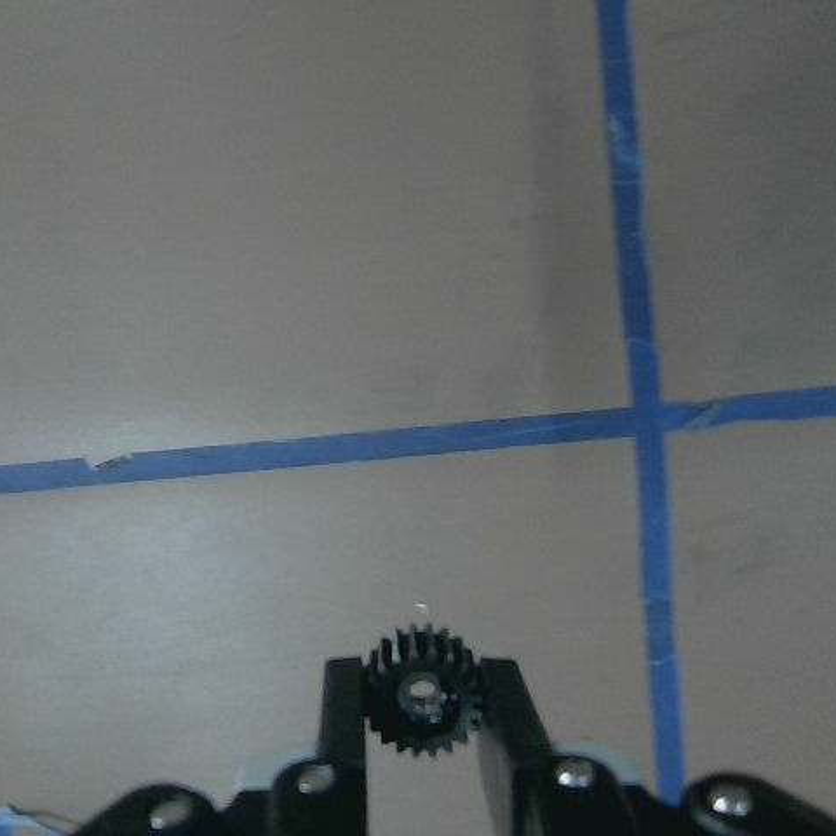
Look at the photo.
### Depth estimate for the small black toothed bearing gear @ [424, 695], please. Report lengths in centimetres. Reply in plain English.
In camera coordinates, the small black toothed bearing gear @ [424, 695] has a depth of 14.2 centimetres.

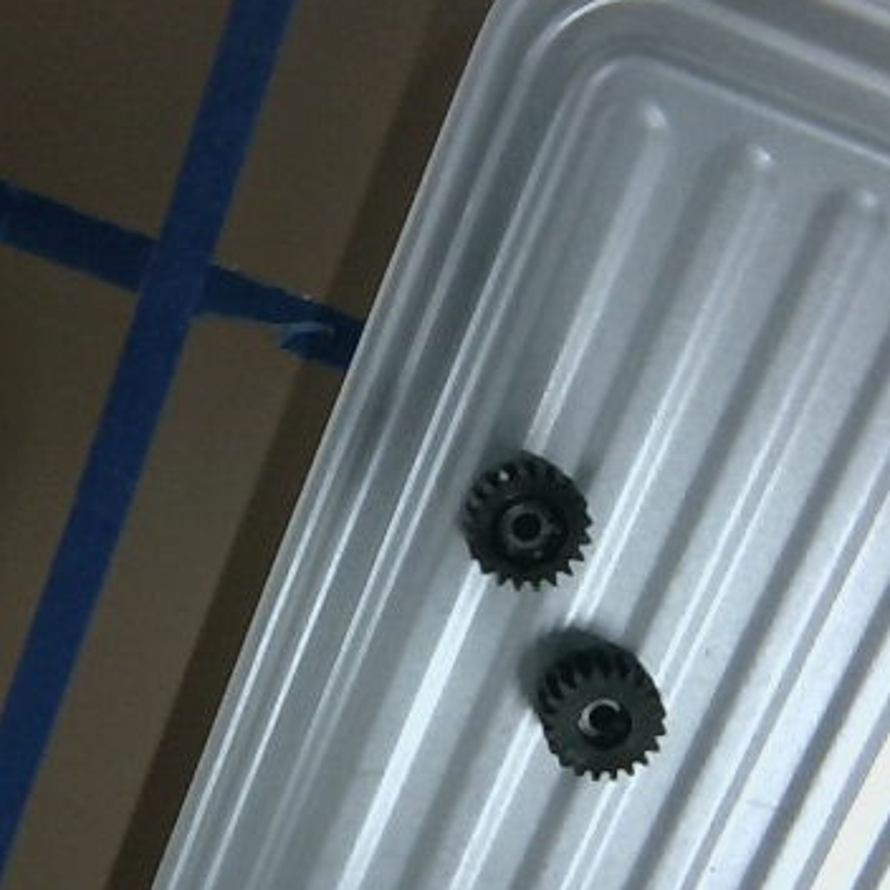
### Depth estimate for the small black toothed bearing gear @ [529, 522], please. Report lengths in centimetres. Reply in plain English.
In camera coordinates, the small black toothed bearing gear @ [529, 522] has a depth of 19.5 centimetres.

